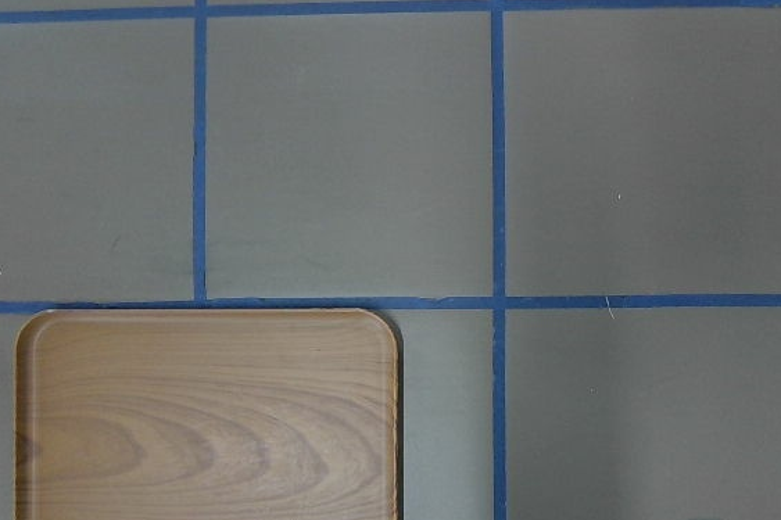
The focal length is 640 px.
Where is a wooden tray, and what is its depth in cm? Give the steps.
Pixel: (176, 431)
Edge pixels: (17, 450), (397, 450)
Size in pixels = 397 - 17 = 380 px
Actual size ~ 31.1 cm
Distance = focal length * actual size / size in pixels = 640 * 31.1 / 380 = 52.4 cm
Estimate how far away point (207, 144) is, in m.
0.526
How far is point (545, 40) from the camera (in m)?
0.518
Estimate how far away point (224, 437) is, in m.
0.520
